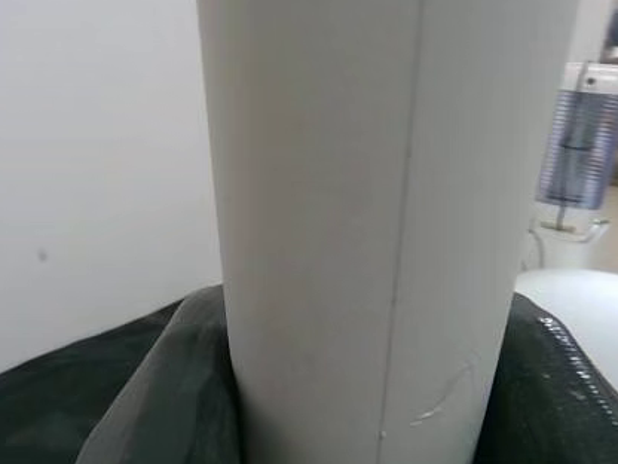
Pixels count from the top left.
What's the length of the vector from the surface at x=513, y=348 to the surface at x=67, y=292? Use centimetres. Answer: About 55.7 centimetres, straight-line.
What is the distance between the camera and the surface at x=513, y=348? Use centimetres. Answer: About 7.0 centimetres.
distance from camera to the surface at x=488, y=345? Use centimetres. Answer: Roughly 6.4 centimetres from the viewpoint.
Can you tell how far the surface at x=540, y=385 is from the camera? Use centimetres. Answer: The surface at x=540, y=385 sits about 6.4 centimetres away.
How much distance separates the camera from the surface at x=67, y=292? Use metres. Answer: Looks like 0.564 metres.
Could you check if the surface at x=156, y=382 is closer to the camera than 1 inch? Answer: No
